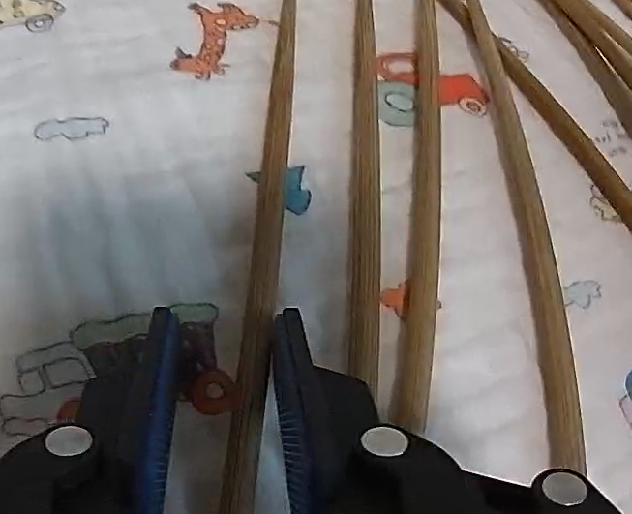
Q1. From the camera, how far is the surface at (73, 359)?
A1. 12.4cm

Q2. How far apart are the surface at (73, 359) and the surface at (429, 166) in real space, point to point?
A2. 11.0cm

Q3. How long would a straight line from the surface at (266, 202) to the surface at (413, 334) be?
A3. 5.1cm

